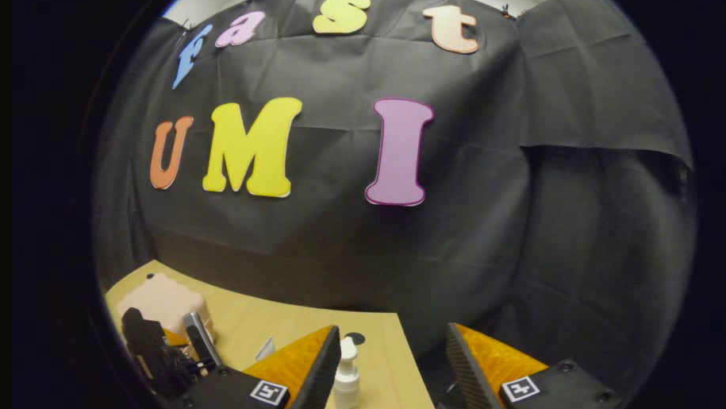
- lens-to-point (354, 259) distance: 76.5 centimetres
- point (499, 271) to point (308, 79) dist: 92.9 centimetres
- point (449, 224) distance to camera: 74.9 centimetres
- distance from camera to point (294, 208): 75.1 centimetres
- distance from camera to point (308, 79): 70.3 centimetres
